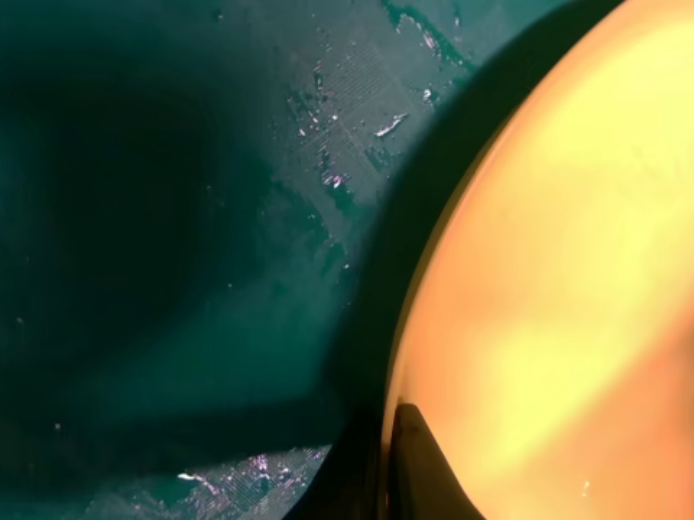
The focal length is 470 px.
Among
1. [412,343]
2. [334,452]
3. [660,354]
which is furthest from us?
[660,354]

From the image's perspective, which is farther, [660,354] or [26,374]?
[660,354]

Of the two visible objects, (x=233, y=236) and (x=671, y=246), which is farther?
(x=671, y=246)

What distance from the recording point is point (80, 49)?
0.073m

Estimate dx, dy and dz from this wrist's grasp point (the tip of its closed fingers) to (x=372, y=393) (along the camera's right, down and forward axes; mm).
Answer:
(-2, -6, 4)

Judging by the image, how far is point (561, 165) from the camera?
0.094m

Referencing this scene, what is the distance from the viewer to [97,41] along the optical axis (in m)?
0.074

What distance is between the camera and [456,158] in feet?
0.297

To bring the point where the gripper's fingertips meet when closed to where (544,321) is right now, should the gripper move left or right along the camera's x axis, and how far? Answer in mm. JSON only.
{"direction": "right", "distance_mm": 37}

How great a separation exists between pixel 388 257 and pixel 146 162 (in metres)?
0.046

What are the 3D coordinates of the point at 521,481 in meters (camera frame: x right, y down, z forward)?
(0.043, 0.054, 0.111)

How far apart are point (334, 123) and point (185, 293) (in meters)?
0.040

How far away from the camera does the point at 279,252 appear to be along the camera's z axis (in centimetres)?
8.8

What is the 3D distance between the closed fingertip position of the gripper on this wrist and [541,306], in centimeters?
4.3

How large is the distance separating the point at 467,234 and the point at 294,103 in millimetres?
41

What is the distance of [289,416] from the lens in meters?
0.096

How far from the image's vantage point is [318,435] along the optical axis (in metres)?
0.098

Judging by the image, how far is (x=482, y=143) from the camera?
0.299 ft

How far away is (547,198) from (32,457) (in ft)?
0.354

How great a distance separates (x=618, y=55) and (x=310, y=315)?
8.2 cm

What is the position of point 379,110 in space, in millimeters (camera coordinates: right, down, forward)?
(6, -27, 86)

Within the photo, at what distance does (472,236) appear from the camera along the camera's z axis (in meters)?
0.092

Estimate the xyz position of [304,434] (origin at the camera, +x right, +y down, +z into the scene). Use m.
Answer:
(-0.009, 0.036, 0.097)

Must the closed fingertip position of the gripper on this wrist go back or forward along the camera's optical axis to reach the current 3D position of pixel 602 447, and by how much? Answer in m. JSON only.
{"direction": "forward", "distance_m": 0.021}

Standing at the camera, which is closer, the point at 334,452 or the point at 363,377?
the point at 334,452

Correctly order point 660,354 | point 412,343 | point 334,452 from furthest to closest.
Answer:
point 660,354, point 412,343, point 334,452

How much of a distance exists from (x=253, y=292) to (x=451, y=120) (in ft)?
0.163
